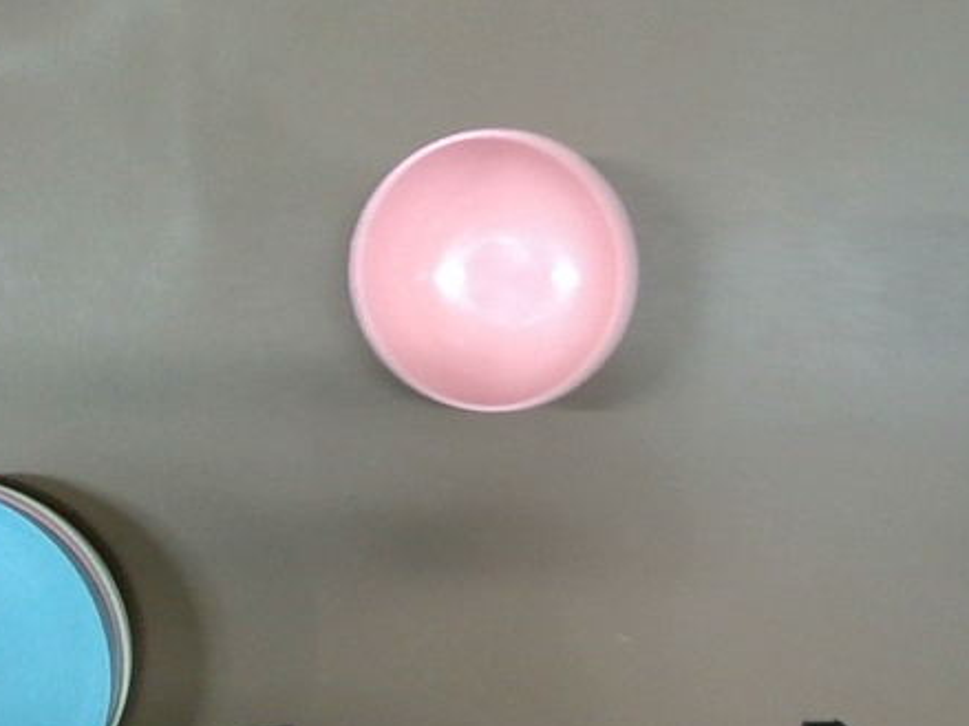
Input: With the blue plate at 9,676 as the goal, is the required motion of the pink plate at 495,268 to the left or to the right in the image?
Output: left
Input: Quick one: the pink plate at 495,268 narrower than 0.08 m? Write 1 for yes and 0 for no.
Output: 0
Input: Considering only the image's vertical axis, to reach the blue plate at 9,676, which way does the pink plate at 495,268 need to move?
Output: down
